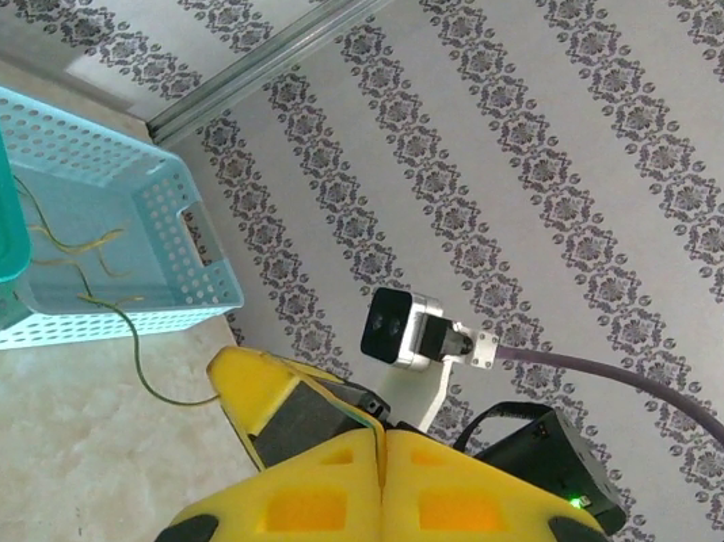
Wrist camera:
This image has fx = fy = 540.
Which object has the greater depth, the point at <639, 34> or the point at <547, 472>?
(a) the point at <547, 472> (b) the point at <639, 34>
b
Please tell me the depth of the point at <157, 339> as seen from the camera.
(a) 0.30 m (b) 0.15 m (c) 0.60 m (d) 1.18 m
c
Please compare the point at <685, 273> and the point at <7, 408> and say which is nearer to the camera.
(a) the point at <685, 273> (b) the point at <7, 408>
b
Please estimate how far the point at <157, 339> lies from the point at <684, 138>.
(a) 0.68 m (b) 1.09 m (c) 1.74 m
a
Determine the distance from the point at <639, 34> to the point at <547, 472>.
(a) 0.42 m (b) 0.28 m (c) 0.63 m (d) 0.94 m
c
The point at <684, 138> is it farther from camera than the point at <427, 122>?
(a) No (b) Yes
a
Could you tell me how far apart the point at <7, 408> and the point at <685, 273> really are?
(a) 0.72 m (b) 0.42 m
a
